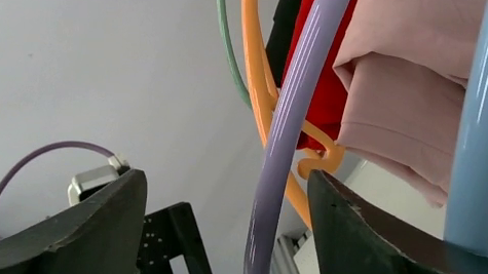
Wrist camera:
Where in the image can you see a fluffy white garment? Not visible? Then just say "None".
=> None
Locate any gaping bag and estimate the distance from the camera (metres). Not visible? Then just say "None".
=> None
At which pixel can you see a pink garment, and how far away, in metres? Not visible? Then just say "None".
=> x=422, y=45, 0.235 metres
